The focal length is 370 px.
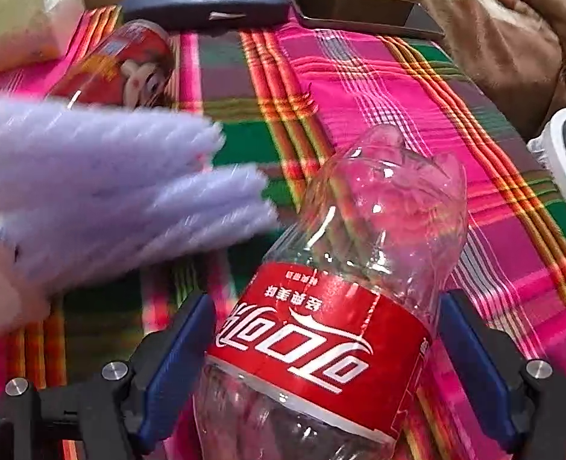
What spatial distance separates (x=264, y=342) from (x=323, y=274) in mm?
25

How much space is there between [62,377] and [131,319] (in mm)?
40

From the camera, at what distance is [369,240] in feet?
0.364

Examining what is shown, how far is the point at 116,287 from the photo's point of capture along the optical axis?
0.473 ft

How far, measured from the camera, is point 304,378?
0.085m

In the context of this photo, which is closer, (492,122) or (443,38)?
(492,122)

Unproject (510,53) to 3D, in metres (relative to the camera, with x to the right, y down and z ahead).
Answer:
(0.434, -0.337, 0.558)

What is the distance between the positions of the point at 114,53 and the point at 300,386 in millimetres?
171

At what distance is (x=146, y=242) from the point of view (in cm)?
13.6

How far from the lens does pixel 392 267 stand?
10.6 cm

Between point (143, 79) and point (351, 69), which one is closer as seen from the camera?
point (143, 79)

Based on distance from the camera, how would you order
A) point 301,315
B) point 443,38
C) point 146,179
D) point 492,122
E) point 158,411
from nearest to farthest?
point 158,411
point 301,315
point 146,179
point 492,122
point 443,38

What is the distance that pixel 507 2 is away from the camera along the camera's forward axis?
0.656 m

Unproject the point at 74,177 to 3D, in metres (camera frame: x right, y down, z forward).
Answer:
(-0.068, -0.015, 0.107)

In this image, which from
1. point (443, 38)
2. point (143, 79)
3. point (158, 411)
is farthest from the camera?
point (443, 38)

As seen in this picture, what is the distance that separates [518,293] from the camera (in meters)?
0.159

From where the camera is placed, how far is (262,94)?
228 mm

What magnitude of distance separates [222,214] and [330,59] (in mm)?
178

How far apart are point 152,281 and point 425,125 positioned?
192 mm

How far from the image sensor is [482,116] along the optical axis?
0.807 ft

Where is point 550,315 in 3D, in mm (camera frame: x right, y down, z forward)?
(136, 48, 152)
